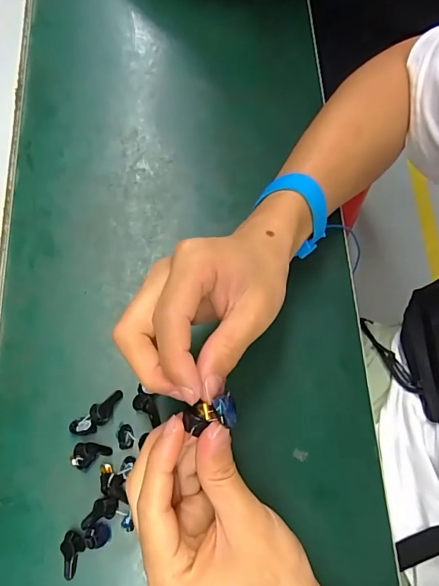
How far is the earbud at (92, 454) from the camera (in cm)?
30.1
